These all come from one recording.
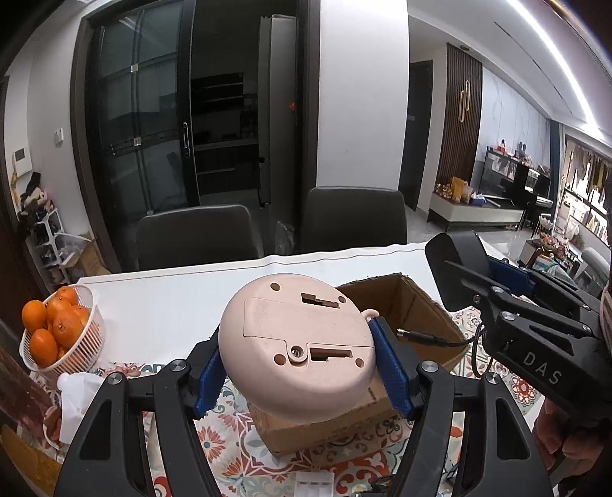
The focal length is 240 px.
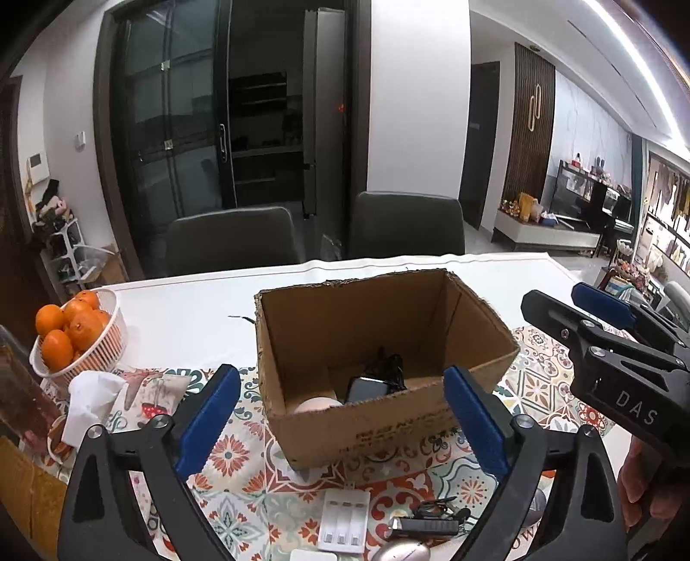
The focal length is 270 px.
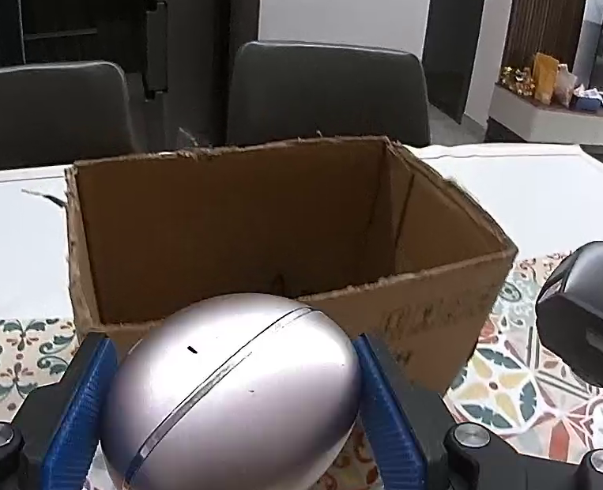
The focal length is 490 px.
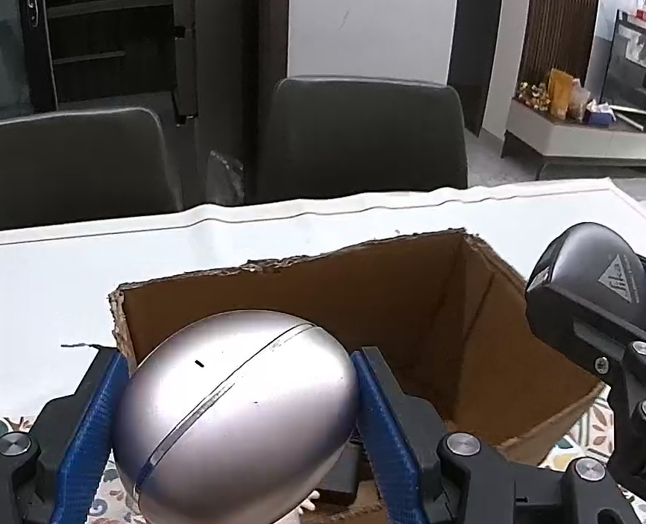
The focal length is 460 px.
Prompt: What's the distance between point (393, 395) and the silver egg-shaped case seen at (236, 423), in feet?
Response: Somewhere around 0.1 ft.

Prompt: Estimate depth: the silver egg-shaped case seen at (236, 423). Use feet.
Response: The camera is 0.3 ft from the silver egg-shaped case seen at (236, 423).

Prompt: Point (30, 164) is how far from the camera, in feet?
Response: Estimated at 1.7 ft.

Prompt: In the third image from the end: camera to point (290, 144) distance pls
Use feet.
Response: 8.7 ft from the camera.

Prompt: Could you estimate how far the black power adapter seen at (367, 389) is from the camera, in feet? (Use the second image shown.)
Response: About 1.0 ft from the camera.

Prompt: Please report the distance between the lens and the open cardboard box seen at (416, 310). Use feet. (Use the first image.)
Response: Depth: 0.9 ft.

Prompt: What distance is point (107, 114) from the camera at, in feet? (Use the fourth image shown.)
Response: About 1.8 ft.

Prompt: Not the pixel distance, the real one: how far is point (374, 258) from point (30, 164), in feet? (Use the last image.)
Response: About 1.7 ft.

